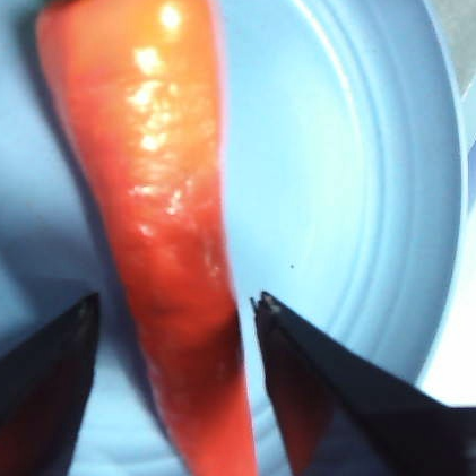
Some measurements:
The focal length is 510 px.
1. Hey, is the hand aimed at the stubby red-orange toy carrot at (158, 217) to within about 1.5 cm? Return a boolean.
False
